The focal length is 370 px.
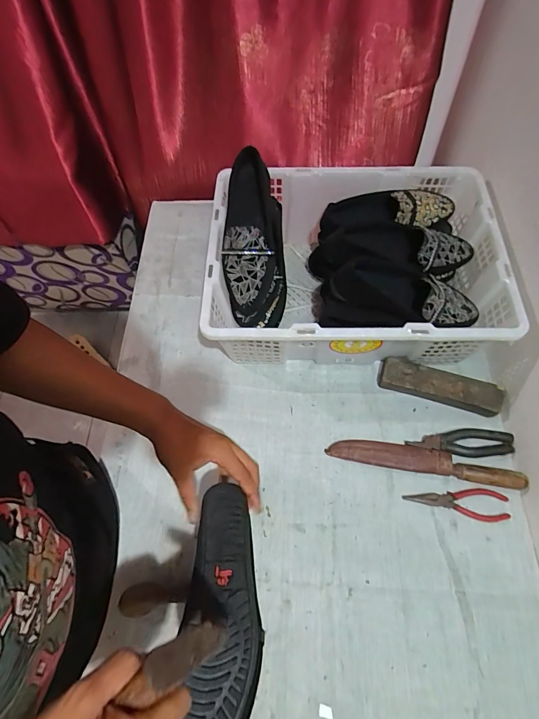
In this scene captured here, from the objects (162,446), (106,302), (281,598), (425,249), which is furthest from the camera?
(106,302)

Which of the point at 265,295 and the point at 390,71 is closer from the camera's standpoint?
the point at 265,295

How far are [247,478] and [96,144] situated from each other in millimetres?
1008

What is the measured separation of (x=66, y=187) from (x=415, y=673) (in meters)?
1.173

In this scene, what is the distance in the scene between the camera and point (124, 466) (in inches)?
24.30

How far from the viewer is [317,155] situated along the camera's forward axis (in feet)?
2.852

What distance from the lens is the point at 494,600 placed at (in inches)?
20.74

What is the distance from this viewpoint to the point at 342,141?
85.6 cm

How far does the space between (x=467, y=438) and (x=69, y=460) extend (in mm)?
621

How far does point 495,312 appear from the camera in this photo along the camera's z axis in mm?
601

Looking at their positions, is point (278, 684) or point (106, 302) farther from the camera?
point (106, 302)

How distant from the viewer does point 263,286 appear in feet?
1.963

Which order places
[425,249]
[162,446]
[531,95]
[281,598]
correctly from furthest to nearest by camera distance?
1. [531,95]
2. [425,249]
3. [281,598]
4. [162,446]

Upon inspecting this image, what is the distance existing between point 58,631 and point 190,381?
1.355ft

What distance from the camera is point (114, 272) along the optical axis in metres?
1.261

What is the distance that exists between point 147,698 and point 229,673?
105mm

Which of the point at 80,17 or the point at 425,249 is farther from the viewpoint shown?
the point at 80,17

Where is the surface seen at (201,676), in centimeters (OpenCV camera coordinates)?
(-6.3, 29.4, 34.3)

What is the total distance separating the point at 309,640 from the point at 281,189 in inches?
29.53

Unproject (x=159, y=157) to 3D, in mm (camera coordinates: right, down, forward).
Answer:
(-277, -508, 929)

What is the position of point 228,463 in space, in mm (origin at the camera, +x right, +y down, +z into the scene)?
(-51, 128, 456)

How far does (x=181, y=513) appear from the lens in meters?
0.588

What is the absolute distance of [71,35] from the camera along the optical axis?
0.816 metres
